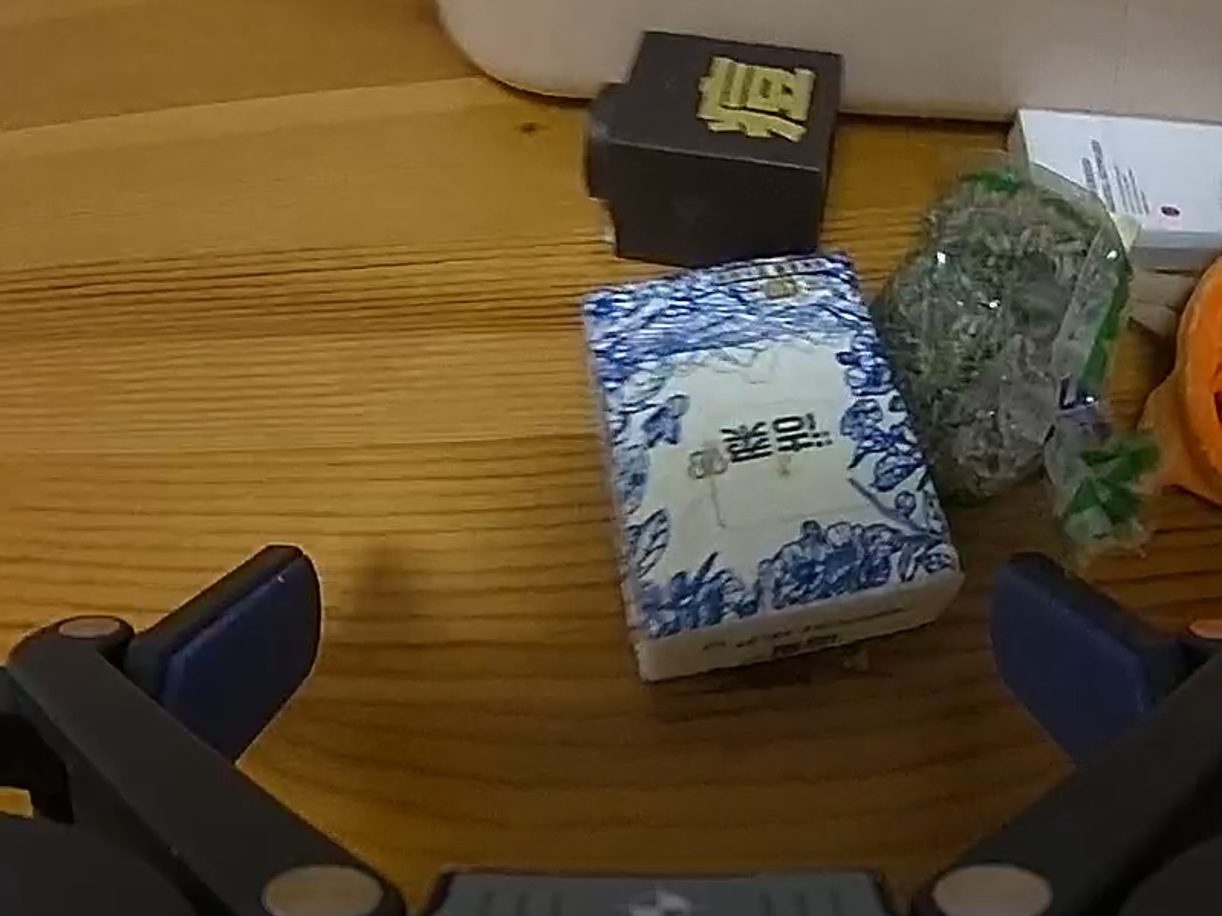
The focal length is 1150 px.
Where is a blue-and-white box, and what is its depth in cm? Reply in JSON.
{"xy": [770, 464], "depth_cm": 16.5}
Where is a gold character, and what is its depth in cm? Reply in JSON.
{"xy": [756, 101], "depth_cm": 20.1}
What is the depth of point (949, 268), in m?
0.179
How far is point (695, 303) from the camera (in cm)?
18.5
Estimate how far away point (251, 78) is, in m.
0.261
